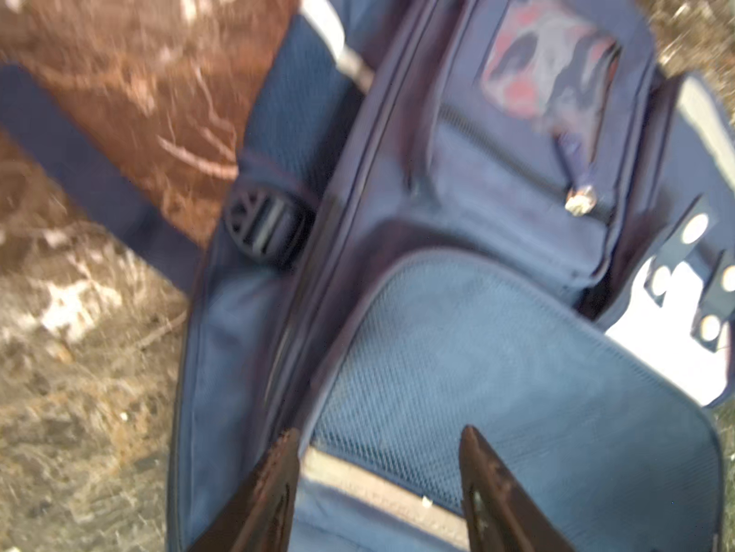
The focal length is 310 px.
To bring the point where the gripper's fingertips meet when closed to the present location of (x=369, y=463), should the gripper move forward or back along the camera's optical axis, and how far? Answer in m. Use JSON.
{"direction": "forward", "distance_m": 0.024}

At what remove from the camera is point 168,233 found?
17.7cm

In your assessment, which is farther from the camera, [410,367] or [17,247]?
[17,247]

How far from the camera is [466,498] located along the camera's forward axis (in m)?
0.09

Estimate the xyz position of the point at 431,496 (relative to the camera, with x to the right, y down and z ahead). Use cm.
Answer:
(2.6, 8.4, 12.7)

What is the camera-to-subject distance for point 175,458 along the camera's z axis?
155 mm

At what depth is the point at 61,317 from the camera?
16.4 cm

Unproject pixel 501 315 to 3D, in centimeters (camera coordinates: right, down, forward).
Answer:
(6.0, 1.6, 13.5)

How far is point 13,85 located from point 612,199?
0.31 m

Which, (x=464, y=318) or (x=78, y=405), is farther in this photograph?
(x=78, y=405)

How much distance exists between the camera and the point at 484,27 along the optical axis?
147mm

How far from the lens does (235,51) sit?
0.616 ft

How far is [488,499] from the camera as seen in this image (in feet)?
0.23

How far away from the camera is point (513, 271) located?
0.13m

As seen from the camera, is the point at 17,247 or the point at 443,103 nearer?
the point at 443,103

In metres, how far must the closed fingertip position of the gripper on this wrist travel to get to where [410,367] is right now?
0.04

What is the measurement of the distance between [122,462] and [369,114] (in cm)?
20.9

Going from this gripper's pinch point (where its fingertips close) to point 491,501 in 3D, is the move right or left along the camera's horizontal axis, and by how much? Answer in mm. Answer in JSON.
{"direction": "right", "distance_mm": 25}

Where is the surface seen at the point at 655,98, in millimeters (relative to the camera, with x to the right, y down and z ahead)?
(184, -106, 188)

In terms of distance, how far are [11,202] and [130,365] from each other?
0.09 metres

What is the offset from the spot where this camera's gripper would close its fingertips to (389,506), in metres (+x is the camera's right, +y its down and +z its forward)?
(0.006, 0.035, 0.027)

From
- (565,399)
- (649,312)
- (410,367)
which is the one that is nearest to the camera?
(410,367)

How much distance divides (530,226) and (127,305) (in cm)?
21.1

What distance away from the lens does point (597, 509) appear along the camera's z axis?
16.0cm

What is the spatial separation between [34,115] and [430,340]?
21.9 centimetres

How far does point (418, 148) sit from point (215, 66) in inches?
5.57

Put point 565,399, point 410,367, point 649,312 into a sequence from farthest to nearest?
point 649,312, point 565,399, point 410,367
